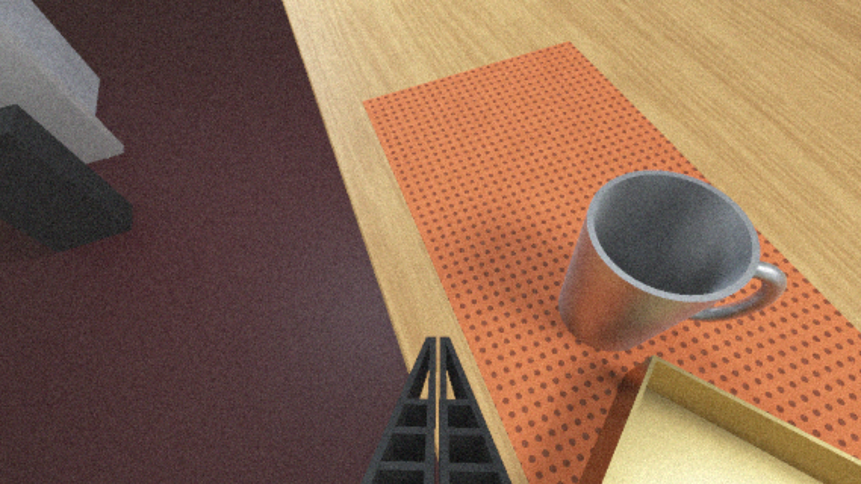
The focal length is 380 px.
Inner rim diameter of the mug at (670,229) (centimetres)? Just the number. 7.5
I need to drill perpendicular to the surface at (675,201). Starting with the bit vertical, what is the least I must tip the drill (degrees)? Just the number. 86
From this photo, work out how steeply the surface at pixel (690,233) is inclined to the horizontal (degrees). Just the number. 86
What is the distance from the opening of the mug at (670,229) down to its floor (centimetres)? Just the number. 9.7
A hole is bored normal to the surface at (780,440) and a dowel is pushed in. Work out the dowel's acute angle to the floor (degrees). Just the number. 0
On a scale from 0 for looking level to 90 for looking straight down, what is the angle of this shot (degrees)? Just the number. 56
